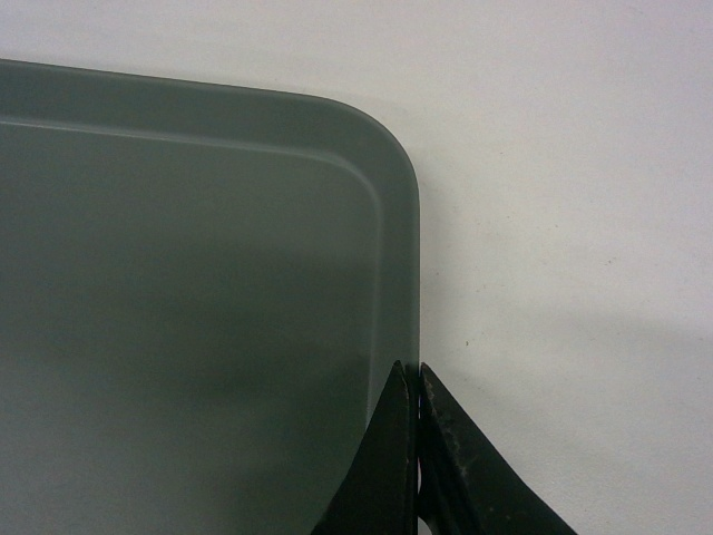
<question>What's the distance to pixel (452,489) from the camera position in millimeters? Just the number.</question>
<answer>68</answer>
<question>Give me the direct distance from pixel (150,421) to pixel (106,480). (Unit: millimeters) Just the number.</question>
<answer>14</answer>
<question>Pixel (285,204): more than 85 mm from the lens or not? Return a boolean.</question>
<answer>true</answer>
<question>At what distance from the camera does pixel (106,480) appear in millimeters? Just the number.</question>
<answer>96</answer>
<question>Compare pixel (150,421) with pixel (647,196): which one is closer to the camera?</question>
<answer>pixel (150,421)</answer>
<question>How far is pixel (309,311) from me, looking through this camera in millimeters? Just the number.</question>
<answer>121</answer>
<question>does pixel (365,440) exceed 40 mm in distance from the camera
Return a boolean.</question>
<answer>true</answer>
